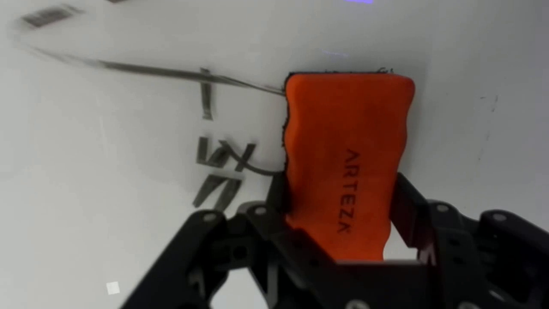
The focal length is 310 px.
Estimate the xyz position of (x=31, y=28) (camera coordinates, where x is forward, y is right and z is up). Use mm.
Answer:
(116, -90, 47)

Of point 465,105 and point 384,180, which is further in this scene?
point 465,105

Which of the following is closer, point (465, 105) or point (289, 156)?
point (289, 156)

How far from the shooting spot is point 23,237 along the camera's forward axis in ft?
0.479

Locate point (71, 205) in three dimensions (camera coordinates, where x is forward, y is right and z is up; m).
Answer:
(0.146, -0.095, -0.023)

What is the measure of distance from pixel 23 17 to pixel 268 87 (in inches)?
3.78

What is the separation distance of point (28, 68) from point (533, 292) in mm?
198

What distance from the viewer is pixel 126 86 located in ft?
0.433

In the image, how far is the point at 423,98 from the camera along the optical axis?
0.177m

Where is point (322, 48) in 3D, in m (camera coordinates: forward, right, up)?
(0.148, 0.022, 0.051)

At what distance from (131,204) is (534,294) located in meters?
0.165

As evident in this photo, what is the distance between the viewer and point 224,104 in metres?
0.146

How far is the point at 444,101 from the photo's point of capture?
18.1 cm

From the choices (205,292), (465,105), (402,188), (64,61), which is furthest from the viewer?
(465,105)

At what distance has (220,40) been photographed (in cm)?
13.5

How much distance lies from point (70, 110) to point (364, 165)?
12.7cm

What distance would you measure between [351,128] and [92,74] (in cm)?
10.9

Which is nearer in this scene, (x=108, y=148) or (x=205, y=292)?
(x=205, y=292)

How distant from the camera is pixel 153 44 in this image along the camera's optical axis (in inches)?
5.07

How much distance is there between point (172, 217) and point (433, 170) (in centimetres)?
15.9

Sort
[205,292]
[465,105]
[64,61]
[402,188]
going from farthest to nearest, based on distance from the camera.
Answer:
[465,105]
[402,188]
[64,61]
[205,292]

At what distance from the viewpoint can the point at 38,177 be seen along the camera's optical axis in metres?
0.138

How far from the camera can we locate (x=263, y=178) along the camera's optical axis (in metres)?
0.165
